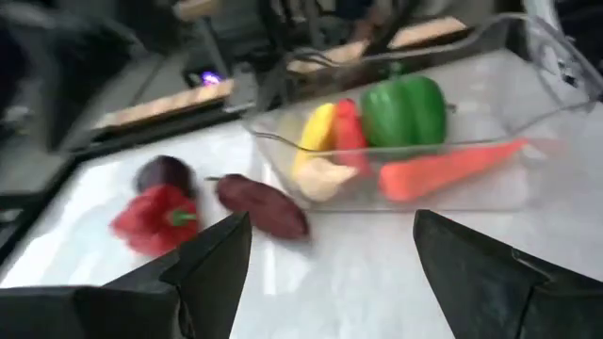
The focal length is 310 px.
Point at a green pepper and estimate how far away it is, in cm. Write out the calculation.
Pixel: (402, 103)
Edge pixels: (362, 114), (445, 108)
Size in pixels = sqrt((445 - 362)**2 + (114 - 108)**2) = 83 px
True size ~ 6.5 cm
Distance = focal length * true size / size in pixels = 310 * 6.5 / 83 = 24.3 cm
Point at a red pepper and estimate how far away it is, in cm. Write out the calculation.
Pixel: (155, 224)
Edge pixels: (133, 250), (184, 196)
Size in pixels = sqrt((184 - 133)**2 + (250 - 196)**2) = 74 px
True size ~ 7.2 cm
Distance = focal length * true size / size in pixels = 310 * 7.2 / 74 = 30.2 cm
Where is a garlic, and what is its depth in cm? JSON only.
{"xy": [321, 177], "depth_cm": 26.4}
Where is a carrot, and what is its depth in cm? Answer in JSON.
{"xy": [411, 178], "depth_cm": 24.9}
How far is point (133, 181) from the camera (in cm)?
43.4
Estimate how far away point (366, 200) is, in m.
0.285
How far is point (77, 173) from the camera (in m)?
0.490
